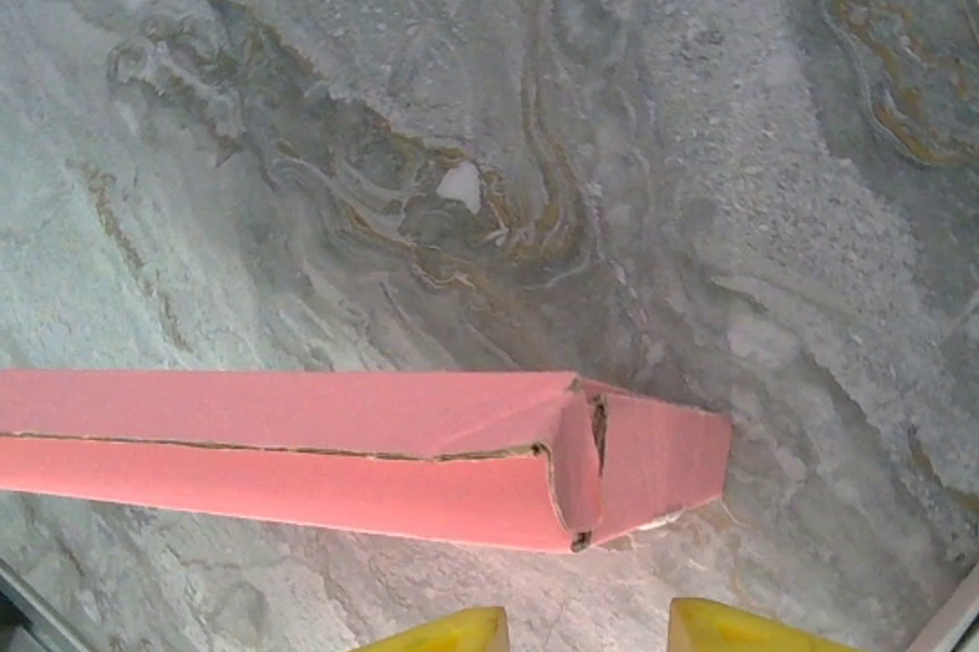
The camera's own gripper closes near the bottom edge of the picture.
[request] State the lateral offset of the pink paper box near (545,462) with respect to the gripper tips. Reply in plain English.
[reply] From here, 0.007 metres to the left.
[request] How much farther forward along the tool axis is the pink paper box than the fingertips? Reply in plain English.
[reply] 0.026 metres forward.
